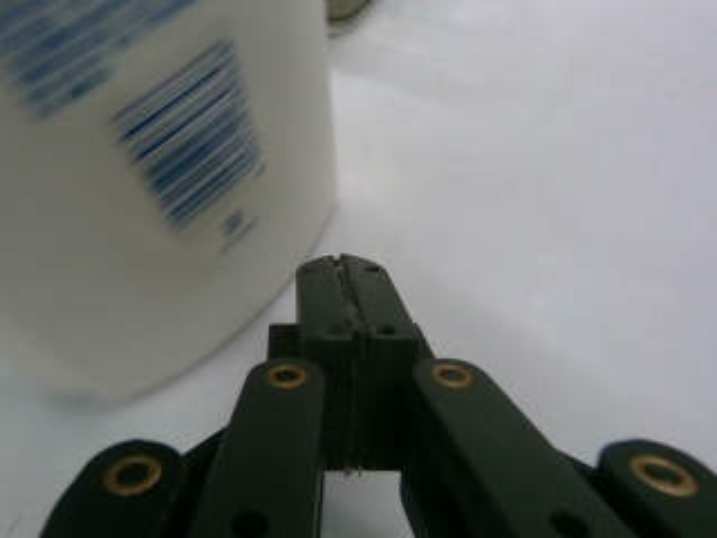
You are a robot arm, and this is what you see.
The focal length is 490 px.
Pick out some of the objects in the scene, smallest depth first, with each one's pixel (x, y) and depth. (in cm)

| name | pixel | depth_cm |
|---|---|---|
| metallic round object | [113, 478] | 6.8 |
| metallic round object | [659, 474] | 6.9 |
| metallic round object | [449, 375] | 8.8 |
| metallic round object | [285, 375] | 8.9 |

